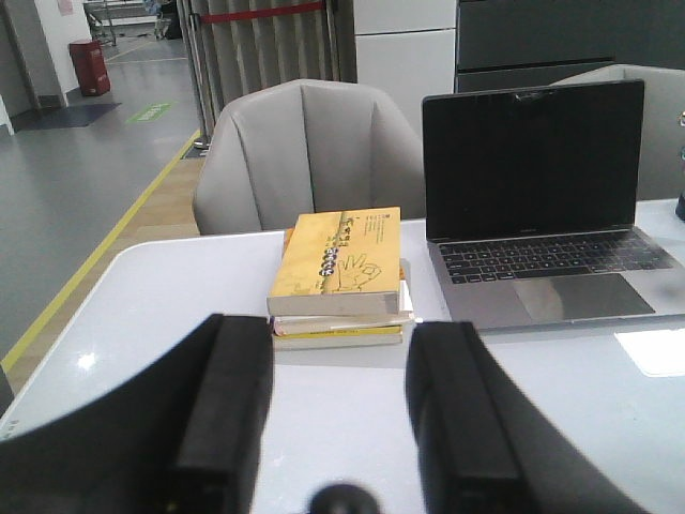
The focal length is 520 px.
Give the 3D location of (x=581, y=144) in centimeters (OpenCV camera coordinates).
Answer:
(32.9, -12.3, 73.0)

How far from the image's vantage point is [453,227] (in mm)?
763

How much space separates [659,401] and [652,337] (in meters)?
0.096

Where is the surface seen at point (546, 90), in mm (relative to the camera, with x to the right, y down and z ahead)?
(272, -191, 709)

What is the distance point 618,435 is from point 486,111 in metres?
0.428

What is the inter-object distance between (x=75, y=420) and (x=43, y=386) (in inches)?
22.94

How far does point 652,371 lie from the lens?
519 millimetres

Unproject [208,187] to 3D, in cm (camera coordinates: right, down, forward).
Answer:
(-25.6, -8.5, 99.3)

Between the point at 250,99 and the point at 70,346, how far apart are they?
24.59 inches

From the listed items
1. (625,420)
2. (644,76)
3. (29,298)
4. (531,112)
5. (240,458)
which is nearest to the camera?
(240,458)

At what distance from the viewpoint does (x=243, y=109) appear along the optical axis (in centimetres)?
106.7

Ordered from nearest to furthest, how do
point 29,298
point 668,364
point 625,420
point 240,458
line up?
point 240,458 → point 625,420 → point 668,364 → point 29,298

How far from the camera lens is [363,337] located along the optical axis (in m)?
0.578

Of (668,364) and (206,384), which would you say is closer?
(206,384)

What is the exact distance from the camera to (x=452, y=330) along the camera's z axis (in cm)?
10.8

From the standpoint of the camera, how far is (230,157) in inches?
40.81

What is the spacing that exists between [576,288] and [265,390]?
0.613m

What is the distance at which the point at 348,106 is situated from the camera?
108.0 cm

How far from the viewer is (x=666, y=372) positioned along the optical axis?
516 mm

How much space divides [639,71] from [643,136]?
0.435 feet

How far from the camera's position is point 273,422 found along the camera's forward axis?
1.630ft

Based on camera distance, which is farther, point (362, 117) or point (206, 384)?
point (362, 117)

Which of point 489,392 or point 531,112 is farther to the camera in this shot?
point 531,112
